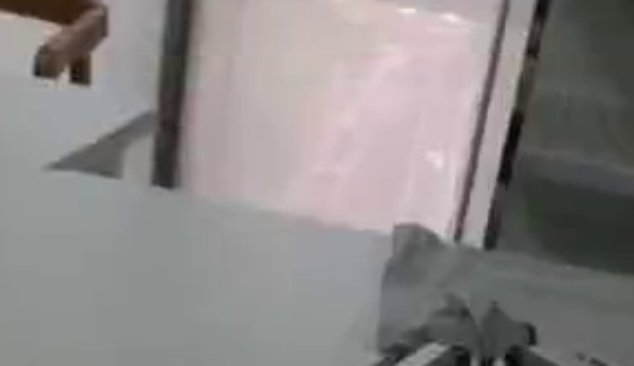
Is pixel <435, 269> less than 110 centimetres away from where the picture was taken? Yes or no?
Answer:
yes
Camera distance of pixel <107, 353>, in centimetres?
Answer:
34.0 centimetres
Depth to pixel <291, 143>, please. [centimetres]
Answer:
169.0 centimetres
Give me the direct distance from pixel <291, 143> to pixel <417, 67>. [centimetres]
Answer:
33.9 centimetres
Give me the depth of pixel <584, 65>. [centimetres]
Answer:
128.7 centimetres
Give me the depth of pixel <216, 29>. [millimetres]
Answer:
1658 millimetres
